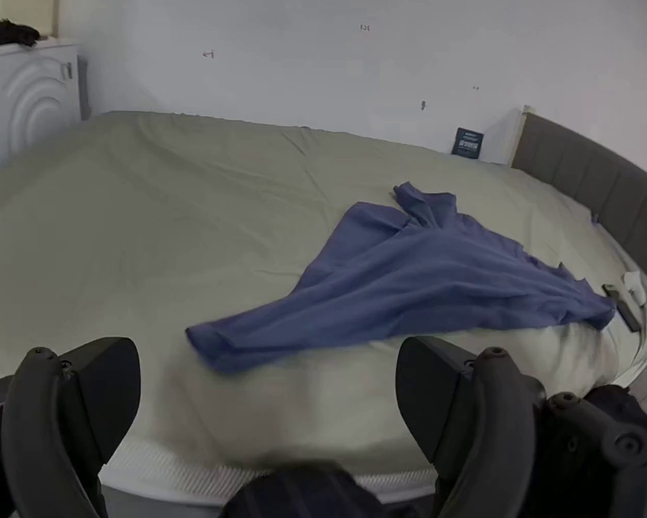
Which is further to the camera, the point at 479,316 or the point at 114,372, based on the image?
the point at 479,316

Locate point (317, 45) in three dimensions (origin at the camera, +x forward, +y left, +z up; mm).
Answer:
(969, -8, 856)

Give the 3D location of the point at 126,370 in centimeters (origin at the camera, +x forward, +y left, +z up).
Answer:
(8.5, 6.7, -4.3)

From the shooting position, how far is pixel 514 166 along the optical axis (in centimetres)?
130.7

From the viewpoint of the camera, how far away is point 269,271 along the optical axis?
39.1 centimetres

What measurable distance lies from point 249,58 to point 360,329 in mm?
1139

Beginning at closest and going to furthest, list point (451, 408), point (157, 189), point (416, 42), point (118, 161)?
1. point (451, 408)
2. point (157, 189)
3. point (118, 161)
4. point (416, 42)

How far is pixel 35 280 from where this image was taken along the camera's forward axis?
254 millimetres

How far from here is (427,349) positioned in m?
0.094

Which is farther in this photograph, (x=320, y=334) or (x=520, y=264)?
(x=520, y=264)

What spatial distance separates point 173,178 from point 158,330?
0.378 m

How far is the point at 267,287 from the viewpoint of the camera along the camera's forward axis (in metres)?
0.367

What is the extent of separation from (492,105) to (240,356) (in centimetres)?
158.0

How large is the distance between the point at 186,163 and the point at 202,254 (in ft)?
1.099

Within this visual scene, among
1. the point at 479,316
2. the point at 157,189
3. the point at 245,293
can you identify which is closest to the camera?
the point at 245,293

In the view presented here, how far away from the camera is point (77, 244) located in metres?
0.325

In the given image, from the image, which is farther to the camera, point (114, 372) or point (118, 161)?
point (118, 161)

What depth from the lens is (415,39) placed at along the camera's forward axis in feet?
3.249

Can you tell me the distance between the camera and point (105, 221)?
14.93 inches

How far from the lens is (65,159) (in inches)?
19.52

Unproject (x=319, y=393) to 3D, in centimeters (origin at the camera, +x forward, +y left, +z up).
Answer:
(27.5, 0.0, -13.3)

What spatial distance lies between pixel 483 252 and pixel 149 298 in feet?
1.880

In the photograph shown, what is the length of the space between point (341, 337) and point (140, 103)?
1320mm
